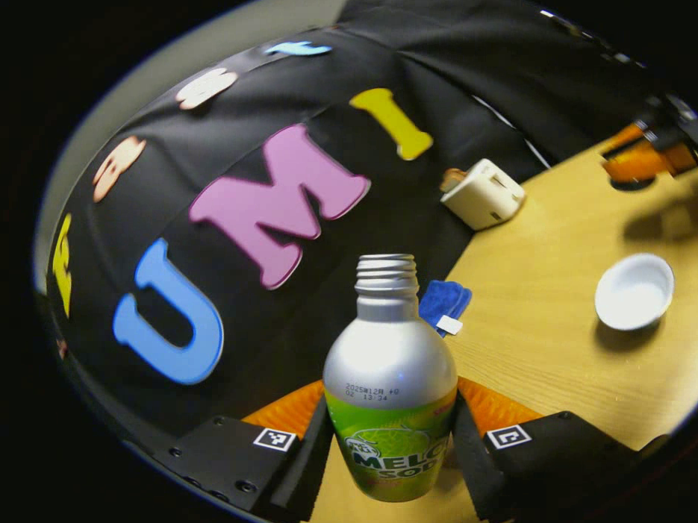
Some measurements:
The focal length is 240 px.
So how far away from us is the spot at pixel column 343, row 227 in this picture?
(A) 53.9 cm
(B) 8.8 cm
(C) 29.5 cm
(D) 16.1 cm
(A)
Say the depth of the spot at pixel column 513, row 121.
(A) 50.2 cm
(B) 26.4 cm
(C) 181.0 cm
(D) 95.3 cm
(A)
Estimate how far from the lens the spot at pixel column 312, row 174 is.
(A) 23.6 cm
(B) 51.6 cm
(B)
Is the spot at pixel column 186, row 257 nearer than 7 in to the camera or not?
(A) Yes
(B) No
(B)
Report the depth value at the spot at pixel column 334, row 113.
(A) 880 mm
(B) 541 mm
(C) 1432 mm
(B)
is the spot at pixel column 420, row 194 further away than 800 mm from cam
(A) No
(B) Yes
(A)
